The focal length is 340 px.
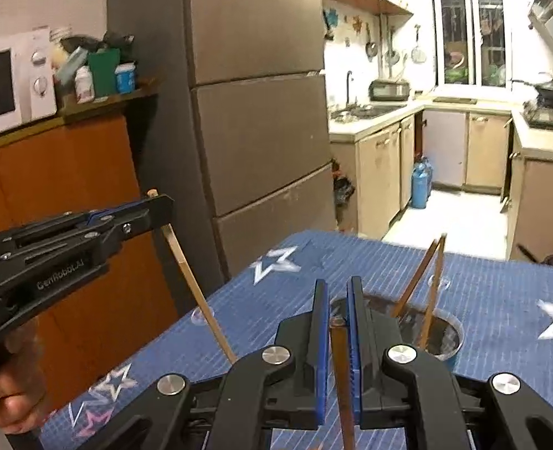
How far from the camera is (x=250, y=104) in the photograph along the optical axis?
907 mm

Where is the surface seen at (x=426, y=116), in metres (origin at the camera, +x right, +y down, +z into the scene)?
(1.279, -0.935, 2.630)

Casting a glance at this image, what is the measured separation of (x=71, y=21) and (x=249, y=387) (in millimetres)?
1389

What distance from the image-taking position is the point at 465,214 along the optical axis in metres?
2.349

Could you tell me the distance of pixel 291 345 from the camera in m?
0.089

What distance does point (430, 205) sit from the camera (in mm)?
2576

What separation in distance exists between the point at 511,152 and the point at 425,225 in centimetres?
91.3

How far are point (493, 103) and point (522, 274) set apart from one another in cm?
256.5

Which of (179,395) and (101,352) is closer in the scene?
(179,395)

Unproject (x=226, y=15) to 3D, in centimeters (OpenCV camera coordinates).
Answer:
(-15.0, -53.3, 76.3)

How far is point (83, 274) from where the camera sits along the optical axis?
128mm

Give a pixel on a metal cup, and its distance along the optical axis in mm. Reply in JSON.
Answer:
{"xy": [443, 339], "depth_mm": 318}

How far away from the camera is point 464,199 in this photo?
102.48 inches

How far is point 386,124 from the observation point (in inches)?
75.28

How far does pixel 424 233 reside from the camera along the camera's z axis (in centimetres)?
219.6

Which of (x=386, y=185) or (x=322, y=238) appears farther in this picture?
(x=386, y=185)

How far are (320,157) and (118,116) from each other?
711mm

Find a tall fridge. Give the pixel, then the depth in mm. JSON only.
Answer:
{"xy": [249, 64], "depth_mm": 867}

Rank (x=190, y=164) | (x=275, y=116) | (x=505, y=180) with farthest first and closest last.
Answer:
1. (x=505, y=180)
2. (x=275, y=116)
3. (x=190, y=164)

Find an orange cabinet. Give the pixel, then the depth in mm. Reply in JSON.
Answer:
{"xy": [69, 176], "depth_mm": 792}
